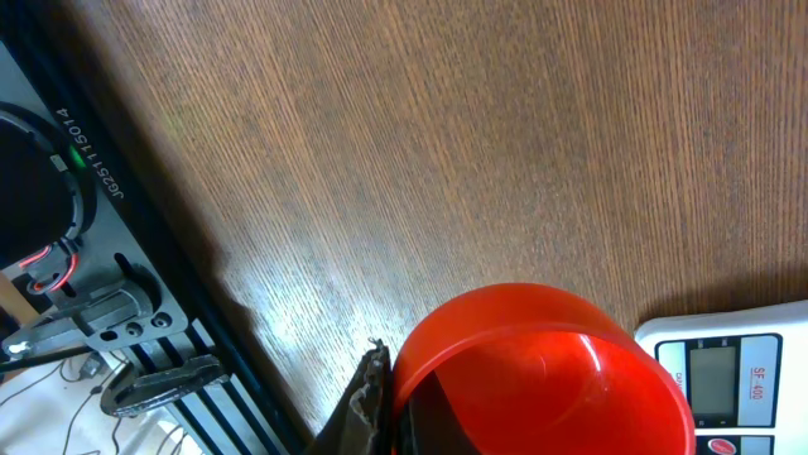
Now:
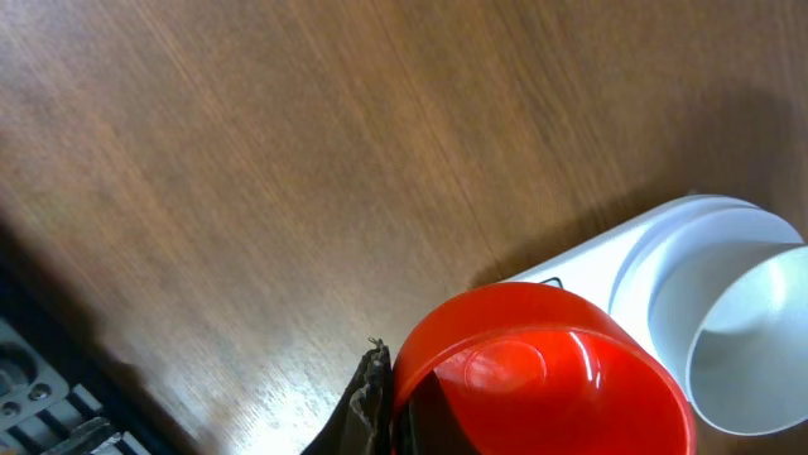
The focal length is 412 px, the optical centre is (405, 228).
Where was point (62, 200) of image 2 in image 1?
[205, 118]
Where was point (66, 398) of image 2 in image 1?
[184, 331]
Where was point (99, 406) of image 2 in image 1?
[211, 343]
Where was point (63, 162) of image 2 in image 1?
[213, 74]
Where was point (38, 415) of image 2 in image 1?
[158, 339]
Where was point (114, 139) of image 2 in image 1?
[272, 55]
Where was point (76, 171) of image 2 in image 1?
[224, 87]
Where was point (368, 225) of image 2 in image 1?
[544, 214]
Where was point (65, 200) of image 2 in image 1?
[208, 119]
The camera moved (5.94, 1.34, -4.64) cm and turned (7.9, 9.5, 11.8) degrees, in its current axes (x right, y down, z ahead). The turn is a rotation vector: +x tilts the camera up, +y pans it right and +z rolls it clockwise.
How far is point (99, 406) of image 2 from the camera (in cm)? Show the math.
Same point in image 1: (211, 343)
Lens distortion: small
With the camera's turn undone = (211, 343) rotated by (-7.9, -9.5, -11.8) degrees = (144, 474)
Shift in y = 474 - 406 = 68 px
Pixels from centre = 474 - 228 = 246 px
Depth = (focal length * move down - pixels from centre * move ahead) / shift = (412 * 1.34 - 246 * (-4.64)) / 68 = (552.08 - (-1141.44)) / 68 = 1693.52 / 68 = 24.9 cm
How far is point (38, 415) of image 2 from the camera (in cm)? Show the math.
Same point in image 1: (158, 339)
Lens distortion: small
With the camera's turn undone = (158, 339) rotated by (-7.9, -9.5, -11.8) degrees = (76, 488)
Shift in y = 488 - 415 = 73 px
Pixels from centre = 488 - 228 = 260 px
Depth = (focal length * move down - pixels from centre * move ahead) / shift = (412 * 1.34 - 260 * (-4.64)) / 73 = (552.08 - (-1206.4)) / 73 = 1758.48 / 73 = 24.1 cm
